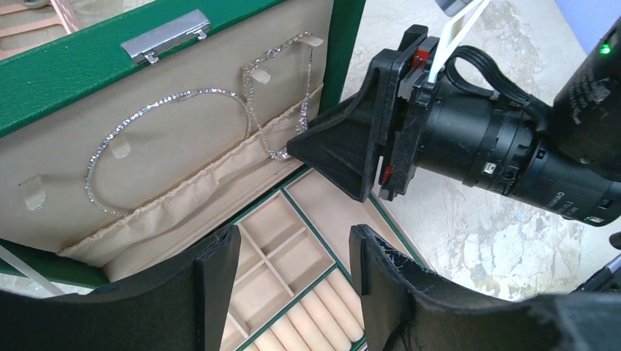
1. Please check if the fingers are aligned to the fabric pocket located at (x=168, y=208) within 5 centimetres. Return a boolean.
false
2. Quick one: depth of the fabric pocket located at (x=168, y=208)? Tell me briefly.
22.1 centimetres from the camera.
